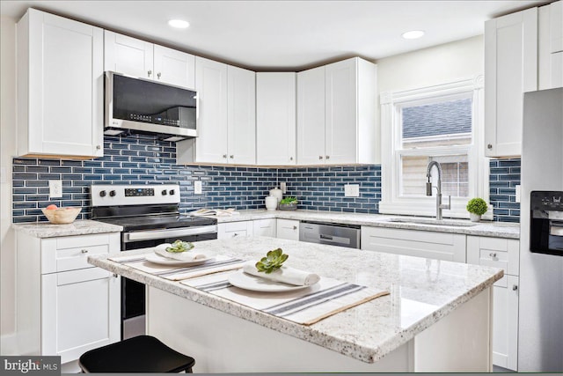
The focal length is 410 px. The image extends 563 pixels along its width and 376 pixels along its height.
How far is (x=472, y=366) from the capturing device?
1.35 meters

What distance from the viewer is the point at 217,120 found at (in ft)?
12.2

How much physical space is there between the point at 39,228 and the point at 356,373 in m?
2.31

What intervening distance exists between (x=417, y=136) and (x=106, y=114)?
2.57 metres

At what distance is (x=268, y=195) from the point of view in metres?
4.59

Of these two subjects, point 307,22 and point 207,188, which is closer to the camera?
point 307,22

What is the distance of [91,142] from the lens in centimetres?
290

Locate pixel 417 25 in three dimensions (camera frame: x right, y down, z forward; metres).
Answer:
(1.01, -1.21, 3.03)

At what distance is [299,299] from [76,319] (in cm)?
201

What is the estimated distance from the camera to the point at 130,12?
2799mm

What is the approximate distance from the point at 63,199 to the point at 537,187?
3.13 m

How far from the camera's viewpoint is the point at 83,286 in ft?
8.38

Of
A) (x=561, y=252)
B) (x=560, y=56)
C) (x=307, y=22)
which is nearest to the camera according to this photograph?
(x=561, y=252)

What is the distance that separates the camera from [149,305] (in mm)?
1892

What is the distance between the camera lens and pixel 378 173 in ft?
12.6

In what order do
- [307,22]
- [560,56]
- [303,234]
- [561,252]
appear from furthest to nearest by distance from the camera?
1. [303,234]
2. [307,22]
3. [560,56]
4. [561,252]

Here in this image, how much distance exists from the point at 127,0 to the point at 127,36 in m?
0.56

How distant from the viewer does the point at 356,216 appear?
3654 millimetres

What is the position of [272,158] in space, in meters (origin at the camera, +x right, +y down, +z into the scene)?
(-0.09, -0.30, 4.05)

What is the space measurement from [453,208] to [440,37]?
1373 millimetres

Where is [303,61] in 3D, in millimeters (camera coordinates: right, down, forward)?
(207, -1219, 3914)

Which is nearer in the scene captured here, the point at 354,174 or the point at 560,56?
the point at 560,56

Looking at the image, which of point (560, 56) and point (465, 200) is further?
point (465, 200)
